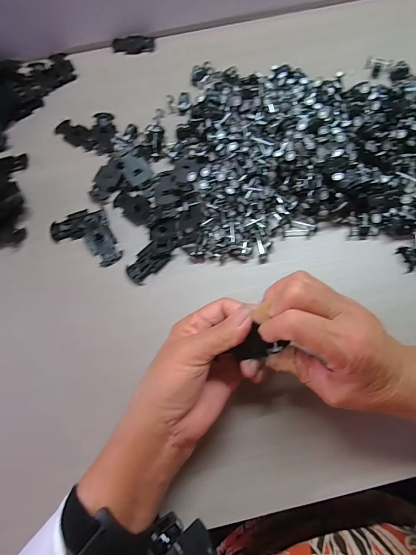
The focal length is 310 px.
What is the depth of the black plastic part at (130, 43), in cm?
45.8
